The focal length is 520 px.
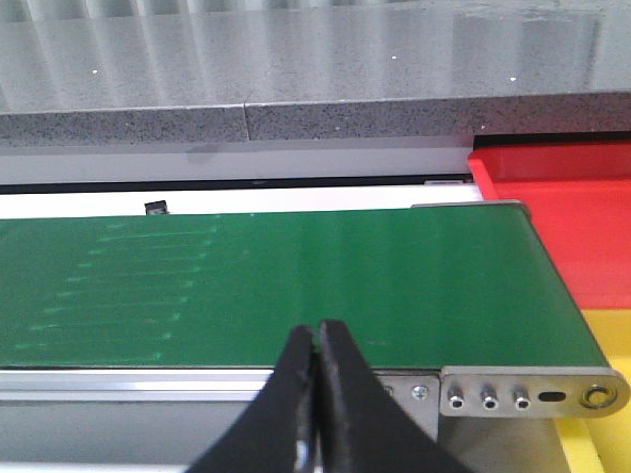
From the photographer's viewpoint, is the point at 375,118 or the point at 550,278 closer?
the point at 550,278

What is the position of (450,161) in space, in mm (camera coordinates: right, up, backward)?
(138, 77, -536)

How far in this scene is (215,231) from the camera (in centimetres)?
35.8

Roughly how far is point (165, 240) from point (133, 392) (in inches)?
4.72

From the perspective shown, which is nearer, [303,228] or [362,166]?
[303,228]

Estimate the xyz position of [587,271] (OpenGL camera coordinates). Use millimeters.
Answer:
(205, -26, -400)

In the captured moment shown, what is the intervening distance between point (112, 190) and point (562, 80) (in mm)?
482

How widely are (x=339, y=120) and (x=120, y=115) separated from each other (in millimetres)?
220

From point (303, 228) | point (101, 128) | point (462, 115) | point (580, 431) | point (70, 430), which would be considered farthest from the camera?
point (101, 128)

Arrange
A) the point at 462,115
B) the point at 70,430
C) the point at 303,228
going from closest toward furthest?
the point at 70,430 → the point at 303,228 → the point at 462,115

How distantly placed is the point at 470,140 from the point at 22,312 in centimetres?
40.3

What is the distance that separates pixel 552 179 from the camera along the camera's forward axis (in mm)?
520

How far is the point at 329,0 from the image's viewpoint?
1.00 m

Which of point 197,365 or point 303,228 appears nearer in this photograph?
point 197,365

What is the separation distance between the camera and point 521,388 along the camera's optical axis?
236 millimetres

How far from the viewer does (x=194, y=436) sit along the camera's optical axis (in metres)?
0.28

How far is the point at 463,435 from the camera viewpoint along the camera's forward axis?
285 millimetres

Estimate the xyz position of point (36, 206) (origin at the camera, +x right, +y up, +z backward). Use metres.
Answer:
(-0.301, 0.033, -0.570)

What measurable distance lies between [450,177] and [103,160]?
37.5cm

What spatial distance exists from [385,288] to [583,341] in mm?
99

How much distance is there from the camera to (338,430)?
0.08m

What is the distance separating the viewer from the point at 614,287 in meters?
0.38

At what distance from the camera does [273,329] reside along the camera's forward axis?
0.27 meters
